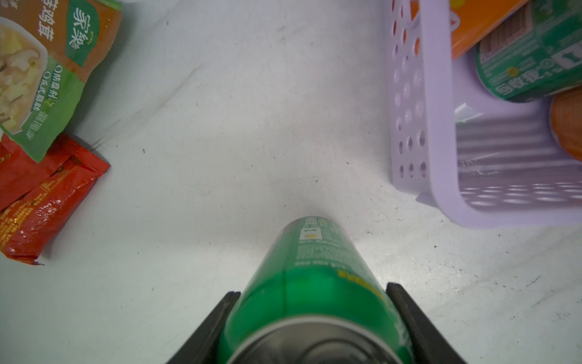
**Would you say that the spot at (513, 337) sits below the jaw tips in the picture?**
yes

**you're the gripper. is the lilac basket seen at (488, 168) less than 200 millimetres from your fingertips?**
yes

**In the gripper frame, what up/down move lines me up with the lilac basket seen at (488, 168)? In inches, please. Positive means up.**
1.1

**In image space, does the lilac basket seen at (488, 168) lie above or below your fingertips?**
above

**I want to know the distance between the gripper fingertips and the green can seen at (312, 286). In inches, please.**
1.6

